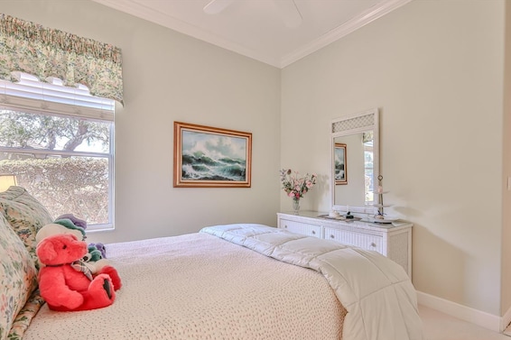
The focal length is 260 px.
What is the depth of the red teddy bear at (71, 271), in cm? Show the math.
Edges: (38, 280), (121, 280)
Actual size ≈ 29.2 cm
Size in pixels = 121 − 38 = 83 px
Depth = focal length × actual size / size in pixels = 260 × 29.2 / 83 = 91.5 cm
